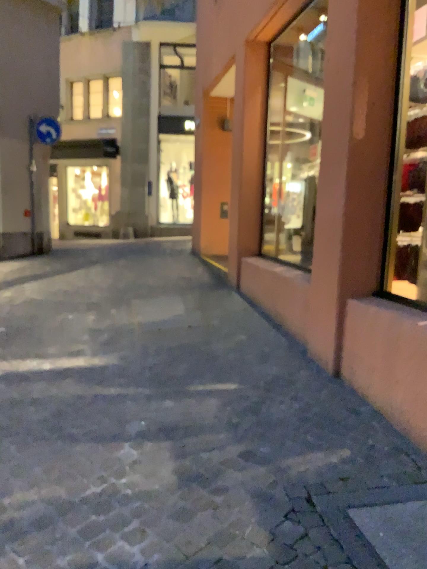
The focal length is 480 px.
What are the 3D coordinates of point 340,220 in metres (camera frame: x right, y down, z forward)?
(0.89, -0.41, 3.34)

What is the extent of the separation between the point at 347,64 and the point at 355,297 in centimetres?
160

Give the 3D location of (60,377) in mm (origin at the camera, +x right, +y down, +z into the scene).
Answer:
(-1095, 716, 3438)

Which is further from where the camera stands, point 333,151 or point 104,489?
point 333,151

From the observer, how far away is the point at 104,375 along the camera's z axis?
346cm

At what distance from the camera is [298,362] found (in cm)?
367

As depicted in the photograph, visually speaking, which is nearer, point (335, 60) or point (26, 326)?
point (335, 60)

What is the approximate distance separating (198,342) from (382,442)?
1.90 metres

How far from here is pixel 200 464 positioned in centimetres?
231

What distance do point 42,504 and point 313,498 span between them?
3.82 feet

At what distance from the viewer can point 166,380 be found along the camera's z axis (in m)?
3.35

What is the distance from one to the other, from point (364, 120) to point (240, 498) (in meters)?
2.48

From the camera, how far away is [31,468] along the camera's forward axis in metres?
2.32

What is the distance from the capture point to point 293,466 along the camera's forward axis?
2.29 meters

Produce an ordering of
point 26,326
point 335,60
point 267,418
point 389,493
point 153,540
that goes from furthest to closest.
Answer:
point 26,326, point 335,60, point 267,418, point 389,493, point 153,540

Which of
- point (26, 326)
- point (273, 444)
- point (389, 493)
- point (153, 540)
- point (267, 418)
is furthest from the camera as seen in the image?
point (26, 326)

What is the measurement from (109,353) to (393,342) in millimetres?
2232

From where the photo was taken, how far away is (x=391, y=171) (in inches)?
128

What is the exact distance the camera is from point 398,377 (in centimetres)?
269

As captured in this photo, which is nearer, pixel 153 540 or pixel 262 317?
pixel 153 540

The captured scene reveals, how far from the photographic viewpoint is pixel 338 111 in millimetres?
3342

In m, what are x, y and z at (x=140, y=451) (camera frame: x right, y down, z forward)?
(-0.37, 0.88, 2.44)

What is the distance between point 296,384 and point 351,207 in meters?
1.27
